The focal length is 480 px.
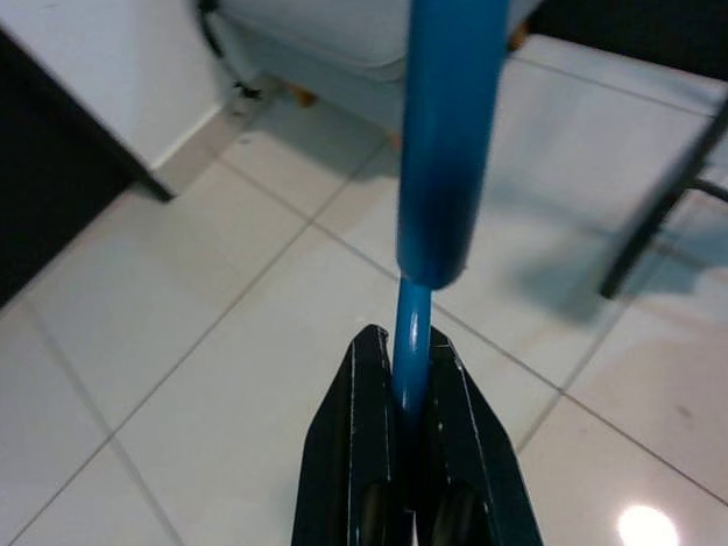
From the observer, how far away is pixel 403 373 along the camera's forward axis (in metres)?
0.079

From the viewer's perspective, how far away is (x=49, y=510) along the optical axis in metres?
0.839

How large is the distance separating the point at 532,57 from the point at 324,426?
1111 millimetres

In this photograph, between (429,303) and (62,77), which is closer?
(429,303)

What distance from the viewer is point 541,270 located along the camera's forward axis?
806 millimetres

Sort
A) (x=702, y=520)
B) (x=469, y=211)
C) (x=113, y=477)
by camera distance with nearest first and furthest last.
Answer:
(x=469, y=211) → (x=702, y=520) → (x=113, y=477)

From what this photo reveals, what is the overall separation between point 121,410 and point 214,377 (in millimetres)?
194

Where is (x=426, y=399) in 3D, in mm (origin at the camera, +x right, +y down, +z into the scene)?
(10, 21, 80)

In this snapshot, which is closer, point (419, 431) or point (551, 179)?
point (419, 431)

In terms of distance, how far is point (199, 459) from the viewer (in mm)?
812

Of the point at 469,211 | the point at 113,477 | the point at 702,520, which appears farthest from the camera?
the point at 113,477

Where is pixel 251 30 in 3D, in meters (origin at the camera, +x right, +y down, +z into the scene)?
(-0.198, -0.421, 0.821)

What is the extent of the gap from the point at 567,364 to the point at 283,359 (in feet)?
1.553

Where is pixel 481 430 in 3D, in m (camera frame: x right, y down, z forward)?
(0.018, 0.024, 0.072)

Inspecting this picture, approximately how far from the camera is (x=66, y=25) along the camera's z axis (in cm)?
80.4

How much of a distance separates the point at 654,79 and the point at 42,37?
109.5 cm

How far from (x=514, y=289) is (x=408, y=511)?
0.769 m

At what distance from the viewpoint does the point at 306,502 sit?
0.065 metres

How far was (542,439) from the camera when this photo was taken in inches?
27.06

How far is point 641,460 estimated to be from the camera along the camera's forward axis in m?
0.642

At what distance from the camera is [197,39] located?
95.5 cm

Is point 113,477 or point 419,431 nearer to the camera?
point 419,431

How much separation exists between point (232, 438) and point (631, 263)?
0.695 metres
